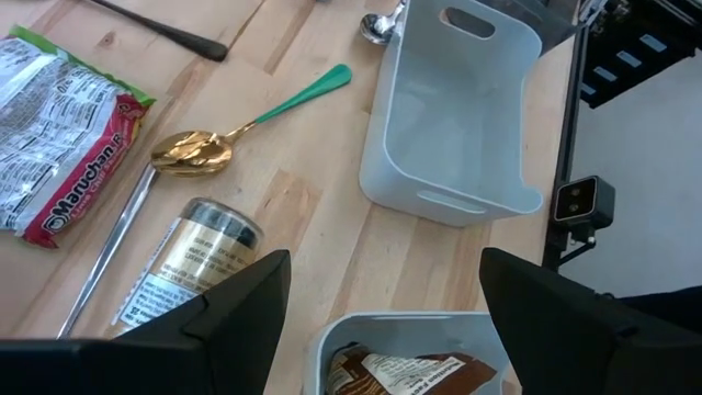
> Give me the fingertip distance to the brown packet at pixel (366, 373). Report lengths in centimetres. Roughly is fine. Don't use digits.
thirteen centimetres
